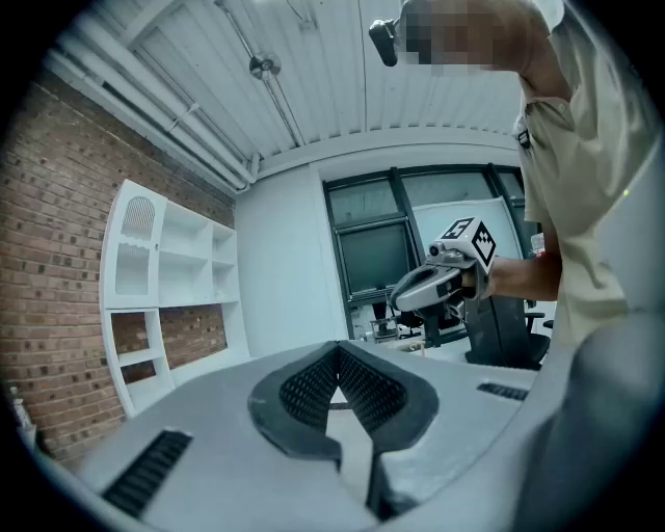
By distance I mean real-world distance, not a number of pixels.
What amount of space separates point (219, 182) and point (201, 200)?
34.3 cm

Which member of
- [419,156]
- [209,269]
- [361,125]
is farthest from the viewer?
[419,156]

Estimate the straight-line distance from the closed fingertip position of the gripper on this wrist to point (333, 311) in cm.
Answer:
136.8

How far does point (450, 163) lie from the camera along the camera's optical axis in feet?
5.537

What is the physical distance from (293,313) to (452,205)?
2317 millimetres

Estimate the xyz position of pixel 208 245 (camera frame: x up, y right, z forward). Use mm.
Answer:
(151, -965, 1015)

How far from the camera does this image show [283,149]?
1568mm

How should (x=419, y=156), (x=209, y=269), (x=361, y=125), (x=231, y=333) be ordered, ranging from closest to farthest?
(x=209, y=269)
(x=231, y=333)
(x=361, y=125)
(x=419, y=156)

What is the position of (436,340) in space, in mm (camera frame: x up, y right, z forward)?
(-843, 1151, 1482)

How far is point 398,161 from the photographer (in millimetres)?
1664

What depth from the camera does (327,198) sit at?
6.195 ft

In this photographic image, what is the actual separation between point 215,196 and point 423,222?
7.954 feet

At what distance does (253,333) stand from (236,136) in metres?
2.108

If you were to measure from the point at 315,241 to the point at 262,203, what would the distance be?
844 millimetres

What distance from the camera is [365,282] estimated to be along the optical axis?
1827 millimetres

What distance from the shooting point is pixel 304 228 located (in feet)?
5.145

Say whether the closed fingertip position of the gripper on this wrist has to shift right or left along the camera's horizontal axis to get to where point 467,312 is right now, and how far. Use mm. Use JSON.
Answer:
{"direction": "right", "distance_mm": 202}

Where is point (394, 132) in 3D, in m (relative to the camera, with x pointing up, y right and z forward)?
(1.554, 0.701, 1.444)

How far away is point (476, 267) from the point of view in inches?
6.84

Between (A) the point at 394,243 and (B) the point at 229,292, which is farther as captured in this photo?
(A) the point at 394,243

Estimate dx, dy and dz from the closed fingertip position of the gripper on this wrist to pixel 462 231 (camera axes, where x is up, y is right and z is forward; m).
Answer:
(0.106, 0.192, 0.091)

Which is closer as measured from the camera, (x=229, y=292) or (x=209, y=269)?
(x=209, y=269)

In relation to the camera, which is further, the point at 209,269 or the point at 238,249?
the point at 238,249

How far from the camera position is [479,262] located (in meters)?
0.173

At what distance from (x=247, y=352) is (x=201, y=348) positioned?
1.345 ft

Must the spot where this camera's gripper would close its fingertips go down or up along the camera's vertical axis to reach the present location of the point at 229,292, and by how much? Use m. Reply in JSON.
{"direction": "down", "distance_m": 0.188}

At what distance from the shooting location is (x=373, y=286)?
1.814 meters
